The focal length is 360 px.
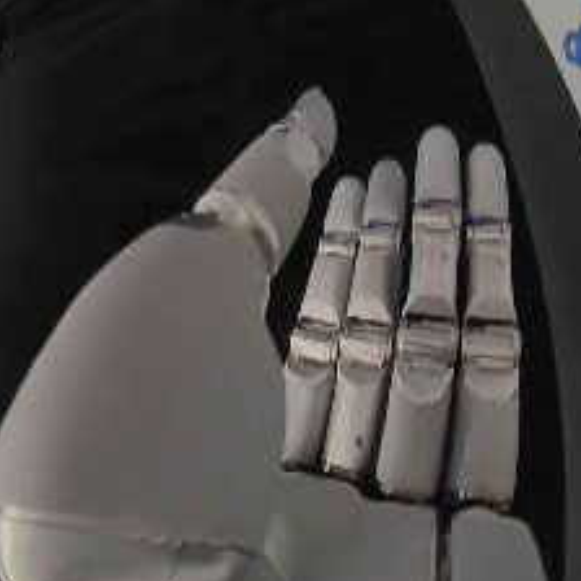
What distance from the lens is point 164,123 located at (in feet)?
2.525

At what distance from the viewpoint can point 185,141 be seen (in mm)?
742

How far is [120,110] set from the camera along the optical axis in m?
0.824

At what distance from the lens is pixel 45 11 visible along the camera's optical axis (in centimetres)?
111.3

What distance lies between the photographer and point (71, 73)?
0.933 m

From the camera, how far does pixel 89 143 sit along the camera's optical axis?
83.3cm

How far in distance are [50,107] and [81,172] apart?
347 mm

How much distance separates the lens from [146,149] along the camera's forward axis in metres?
0.770

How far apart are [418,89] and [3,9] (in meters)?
1.793

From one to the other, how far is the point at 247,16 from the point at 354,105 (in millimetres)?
362

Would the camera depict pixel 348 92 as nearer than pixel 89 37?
Yes

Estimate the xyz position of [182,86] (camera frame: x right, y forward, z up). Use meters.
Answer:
(-0.259, 0.778, 0.402)

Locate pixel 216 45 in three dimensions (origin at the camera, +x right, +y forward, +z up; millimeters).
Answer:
(-176, 777, 489)

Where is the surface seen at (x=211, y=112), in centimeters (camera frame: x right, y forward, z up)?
(-17.5, 73.8, 32.2)

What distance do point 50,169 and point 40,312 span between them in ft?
1.168

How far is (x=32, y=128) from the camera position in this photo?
37.07 inches

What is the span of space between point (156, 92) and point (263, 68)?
0.292 metres

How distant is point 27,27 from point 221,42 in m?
1.196

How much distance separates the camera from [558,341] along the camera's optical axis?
0.852 feet
